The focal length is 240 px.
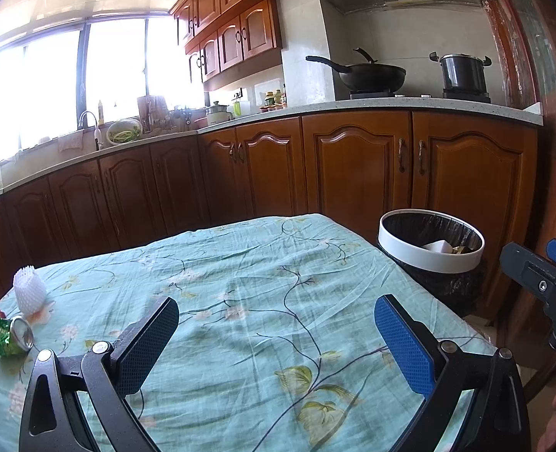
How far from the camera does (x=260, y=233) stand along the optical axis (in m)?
0.490

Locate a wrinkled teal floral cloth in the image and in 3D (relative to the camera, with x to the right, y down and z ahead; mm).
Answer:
[248,284], at (-40, 81, 318)

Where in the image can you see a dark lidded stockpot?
(462,73)

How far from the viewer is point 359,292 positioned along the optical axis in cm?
27.7

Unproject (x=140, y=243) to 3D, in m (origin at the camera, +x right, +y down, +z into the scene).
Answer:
(-0.926, 0.117, 1.408)

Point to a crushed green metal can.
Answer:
[12, 336]

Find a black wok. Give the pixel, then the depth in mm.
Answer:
(371, 75), 798 mm

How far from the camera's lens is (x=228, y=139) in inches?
51.70

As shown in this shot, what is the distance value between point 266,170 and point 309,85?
1.849 feet

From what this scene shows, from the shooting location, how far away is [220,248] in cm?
43.8

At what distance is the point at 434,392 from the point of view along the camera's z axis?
0.146 ft

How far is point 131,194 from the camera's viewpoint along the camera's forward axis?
1.307m

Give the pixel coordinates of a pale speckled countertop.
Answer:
(402,105)

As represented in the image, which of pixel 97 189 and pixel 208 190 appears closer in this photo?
pixel 97 189

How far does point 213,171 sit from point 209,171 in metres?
0.060

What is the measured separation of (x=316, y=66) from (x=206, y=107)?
1.128m

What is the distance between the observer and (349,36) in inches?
41.56

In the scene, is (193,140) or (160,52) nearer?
(193,140)

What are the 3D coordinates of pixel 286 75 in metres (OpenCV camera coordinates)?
(0.056, -0.924, 1.245)

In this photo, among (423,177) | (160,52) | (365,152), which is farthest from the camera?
(160,52)

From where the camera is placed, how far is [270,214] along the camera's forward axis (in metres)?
1.274

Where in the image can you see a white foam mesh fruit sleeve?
(29,290)

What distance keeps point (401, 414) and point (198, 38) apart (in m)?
2.413
